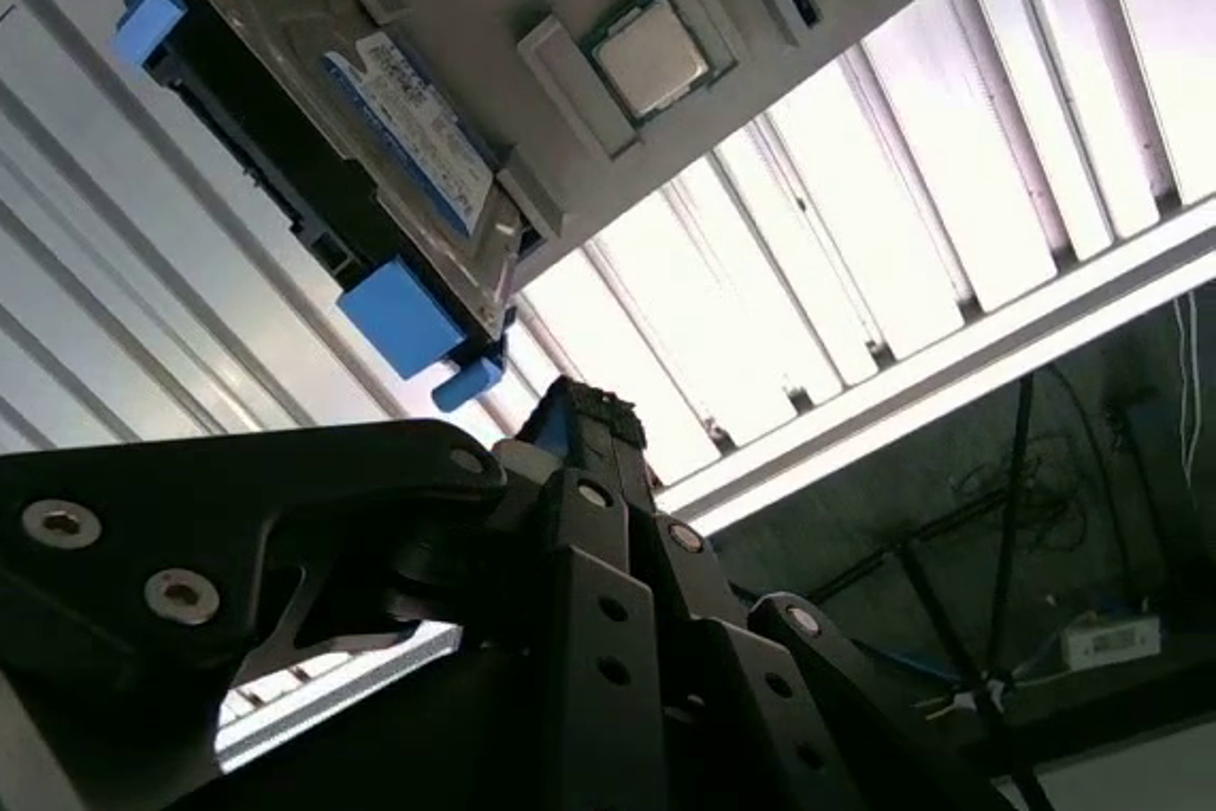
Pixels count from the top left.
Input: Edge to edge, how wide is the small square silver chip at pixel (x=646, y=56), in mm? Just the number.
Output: 31
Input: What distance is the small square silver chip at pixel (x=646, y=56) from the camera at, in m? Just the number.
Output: 0.301
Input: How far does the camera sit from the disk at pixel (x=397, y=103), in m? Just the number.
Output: 0.246
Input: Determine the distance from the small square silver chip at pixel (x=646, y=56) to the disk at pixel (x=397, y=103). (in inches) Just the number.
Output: 4.2
